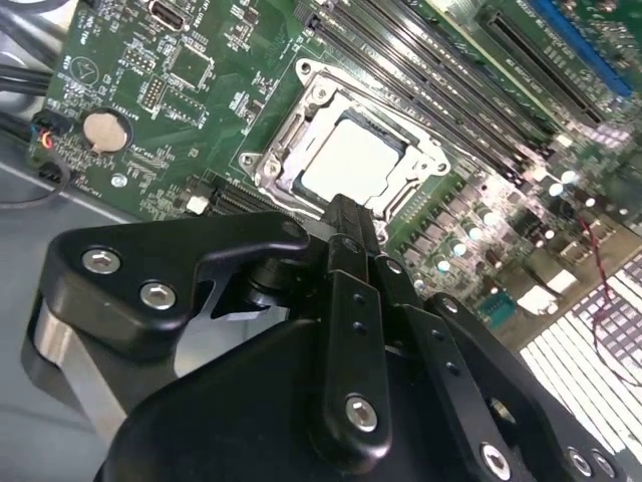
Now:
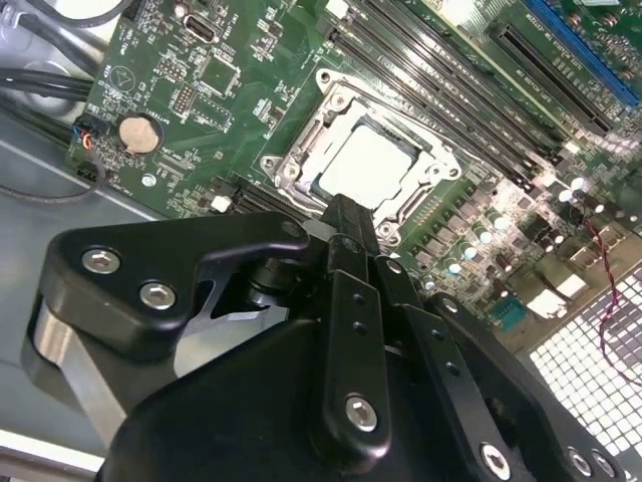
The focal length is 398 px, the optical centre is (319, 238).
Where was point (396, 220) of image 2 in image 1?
[383, 218]
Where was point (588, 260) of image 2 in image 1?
[578, 255]
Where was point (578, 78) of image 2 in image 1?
[569, 68]
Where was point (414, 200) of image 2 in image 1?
[402, 197]
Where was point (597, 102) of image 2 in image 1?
[588, 93]
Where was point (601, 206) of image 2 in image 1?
[591, 199]
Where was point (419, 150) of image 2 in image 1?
[406, 144]
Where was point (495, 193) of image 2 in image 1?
[484, 188]
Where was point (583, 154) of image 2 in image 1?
[574, 146]
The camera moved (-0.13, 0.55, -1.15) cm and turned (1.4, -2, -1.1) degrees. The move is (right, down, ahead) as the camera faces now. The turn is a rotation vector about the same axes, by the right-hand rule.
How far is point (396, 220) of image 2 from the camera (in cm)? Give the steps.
Match in image 1: (383, 218)
Lens distortion: small
With the camera's turn undone = (383, 218) rotated by (-1.4, 2, 1.1) degrees = (398, 229)
Parallax in y = 229 - 220 = 9 px, too small to triangulate
Depth by eye ≈ 25.0 cm
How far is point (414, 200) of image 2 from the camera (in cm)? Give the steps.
Match in image 1: (402, 197)
Lens distortion: small
With the camera's turn undone = (402, 197) rotated by (-1.4, 2, 1.1) degrees = (417, 208)
Parallax in y = 208 - 200 = 8 px, too small to triangulate
Depth by eye ≈ 24.1 cm
